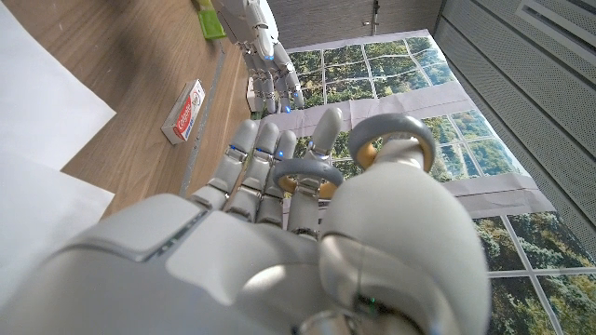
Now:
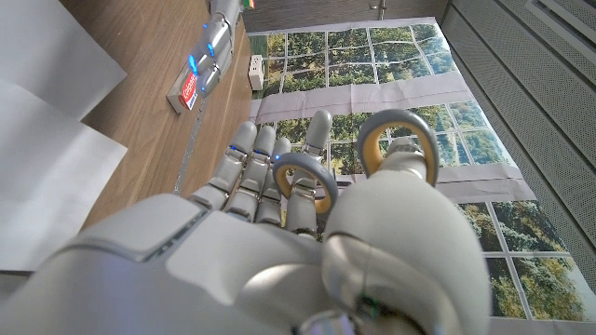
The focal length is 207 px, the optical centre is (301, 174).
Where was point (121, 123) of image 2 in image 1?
[111, 162]
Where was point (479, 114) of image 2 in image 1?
[483, 123]
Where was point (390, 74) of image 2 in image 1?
[388, 88]
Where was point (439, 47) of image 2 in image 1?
[435, 59]
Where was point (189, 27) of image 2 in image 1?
[184, 57]
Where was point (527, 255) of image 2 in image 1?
[553, 272]
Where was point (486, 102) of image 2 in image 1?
[488, 110]
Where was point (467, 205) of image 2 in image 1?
[481, 220]
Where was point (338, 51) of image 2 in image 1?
[334, 68]
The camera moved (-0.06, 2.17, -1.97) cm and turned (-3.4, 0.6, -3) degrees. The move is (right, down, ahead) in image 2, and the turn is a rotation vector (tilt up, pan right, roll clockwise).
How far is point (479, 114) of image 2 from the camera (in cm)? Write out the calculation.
Same point in image 1: (483, 123)
Lens distortion: small
Corrected for the turn = (483, 123) rotated by (3.4, -0.6, 3) degrees = (485, 120)
Disparity in x = 485 - 479 = 6 px, too small to triangulate
Estimated depth ≈ 64.2 cm
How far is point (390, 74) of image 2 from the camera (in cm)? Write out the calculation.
Same point in image 1: (388, 88)
Lens distortion: small, but non-square pixels can throw off triangulation
Estimated depth ≈ 82.9 cm
